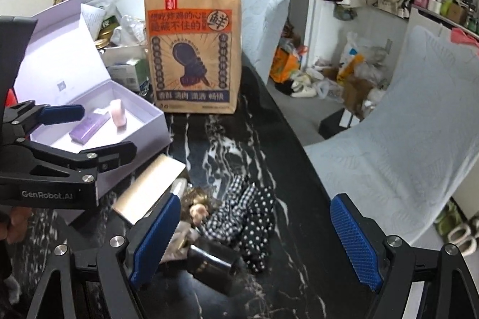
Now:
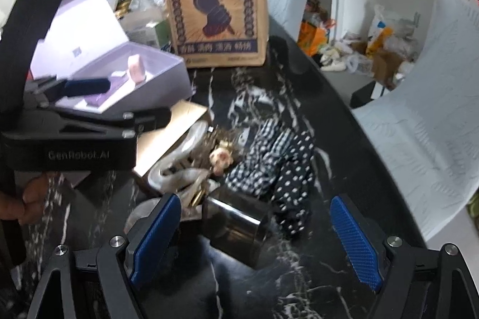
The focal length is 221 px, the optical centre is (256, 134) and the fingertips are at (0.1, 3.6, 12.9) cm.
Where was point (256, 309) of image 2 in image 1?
out of view
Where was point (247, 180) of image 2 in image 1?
[220, 230]
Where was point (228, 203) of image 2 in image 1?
[206, 247]
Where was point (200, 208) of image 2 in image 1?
[184, 251]
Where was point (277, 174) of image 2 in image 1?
[243, 224]
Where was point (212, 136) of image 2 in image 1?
[191, 193]
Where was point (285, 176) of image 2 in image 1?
[250, 226]
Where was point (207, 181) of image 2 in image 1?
[189, 231]
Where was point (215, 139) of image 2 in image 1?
[194, 195]
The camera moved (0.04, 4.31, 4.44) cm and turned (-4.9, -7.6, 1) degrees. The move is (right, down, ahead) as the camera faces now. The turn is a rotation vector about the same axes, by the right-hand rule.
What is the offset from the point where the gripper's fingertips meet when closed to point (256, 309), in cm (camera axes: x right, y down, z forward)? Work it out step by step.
In image 1: out of view, so can't triangulate
Estimated depth ≈ 12.4 cm
Right of the camera ≈ 0.0 cm
Down from the camera ≈ 12.9 cm
Offset = (right, down, depth) - fingertips = (0.0, 12.9, 12.4) - (0.1, 3.6, 12.9) = (-0.1, 9.3, -0.5) cm
Is that point where the fingertips would close? no
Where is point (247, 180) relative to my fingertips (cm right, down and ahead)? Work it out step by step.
In image 1: (220, 230)
Lens distortion: too large to triangulate
Estimated depth ≈ 17.6 cm
Right of the camera = (x - centre x) · depth / focal length = (247 - 256) · 17.6 / 221 = -0.7 cm
Down from the camera = (y - centre y) · depth / focal length = (180 - 134) · 17.6 / 221 = 3.7 cm
Offset = (right, down, depth) - fingertips = (-0.7, 3.7, 17.6) - (0.1, 3.6, 12.9) = (-0.8, 0.1, 4.7) cm
Is that point where the fingertips would close? no
